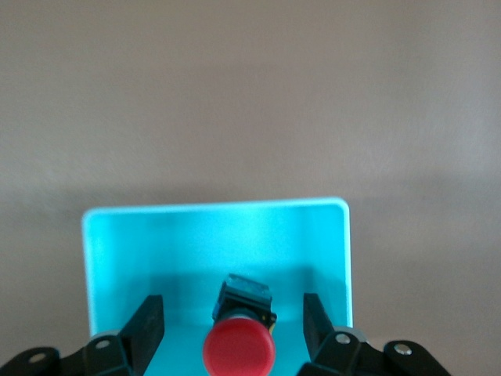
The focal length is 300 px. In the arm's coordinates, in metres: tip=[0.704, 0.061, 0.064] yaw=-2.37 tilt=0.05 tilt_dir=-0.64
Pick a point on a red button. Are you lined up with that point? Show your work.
Red button: at (239, 346)
Where the gripper would land: (237, 287)
Offset right in the picture ≈ 0.003 m
Offset up in the picture ≈ -0.017 m
Picture right, in the arm's axes = (cos(yaw), sin(yaw)) = (cos(-2.37), sin(-2.37)) = (-0.717, -0.697)
Picture up, in the arm's axes = (-sin(yaw), cos(yaw)) = (0.697, -0.717)
Move = offset right × picture right + offset up × picture up = 0.003 × (-0.717, -0.697) + (-0.017) × (0.697, -0.717) = (-0.014, 0.010) m
New position = tip + move = (0.704, 0.061) + (-0.014, 0.010) = (0.690, 0.071) m
Length of the move = √((-0.014)² + 0.010²) = 0.017 m
Lined up (within 0.02 m)? 0.017 < 0.02, so yes
